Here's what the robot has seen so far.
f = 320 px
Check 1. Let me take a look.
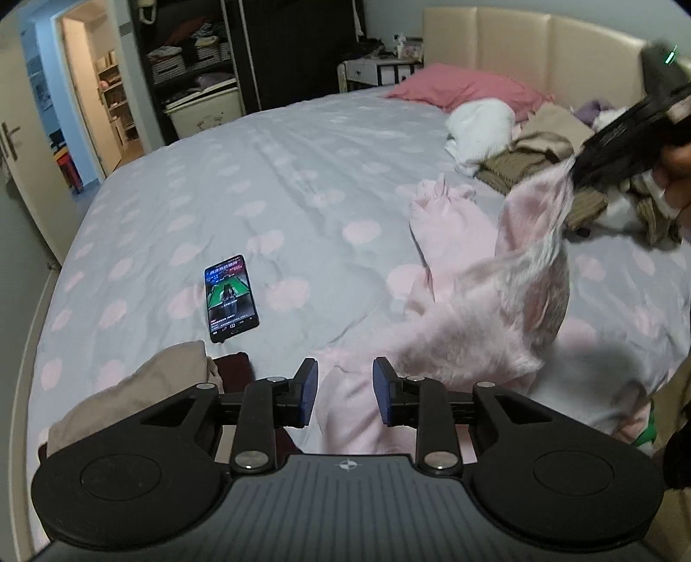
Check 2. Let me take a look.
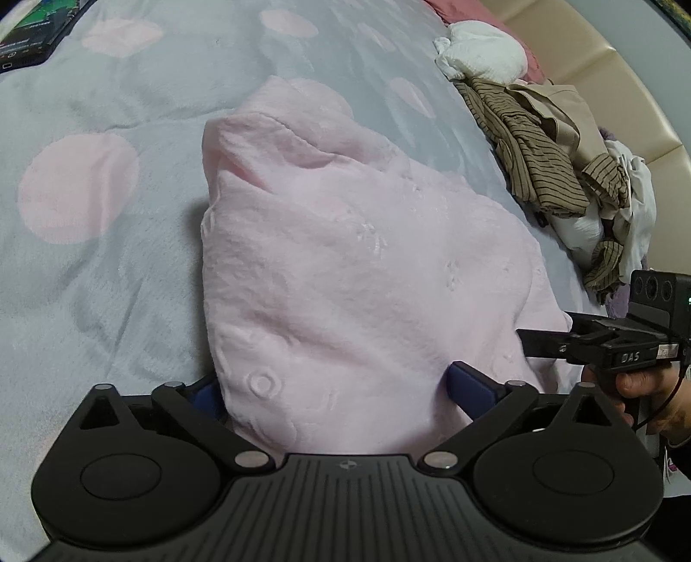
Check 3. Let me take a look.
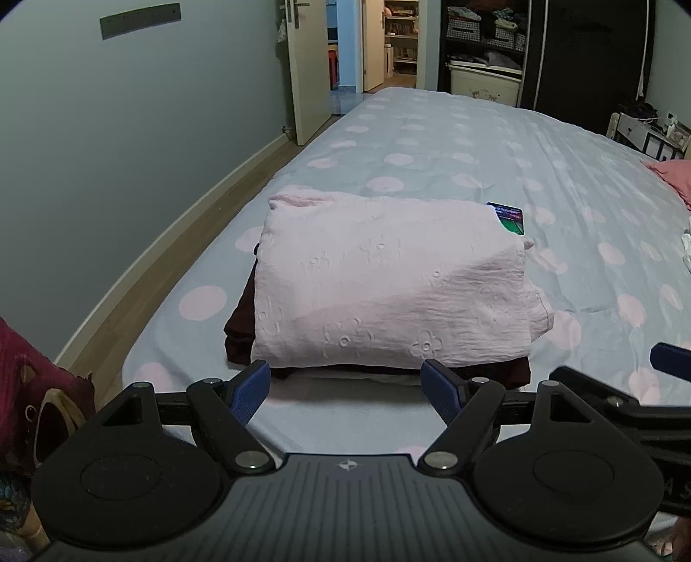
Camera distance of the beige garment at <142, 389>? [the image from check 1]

Approximately 26.7 cm.

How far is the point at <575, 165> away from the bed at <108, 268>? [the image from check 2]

Approximately 63.5 cm.

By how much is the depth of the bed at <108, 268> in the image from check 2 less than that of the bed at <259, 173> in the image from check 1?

68.9 cm.

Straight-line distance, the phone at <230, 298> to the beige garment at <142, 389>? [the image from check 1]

Approximately 20.6 cm.

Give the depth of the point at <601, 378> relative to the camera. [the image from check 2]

Approximately 21.1 cm.

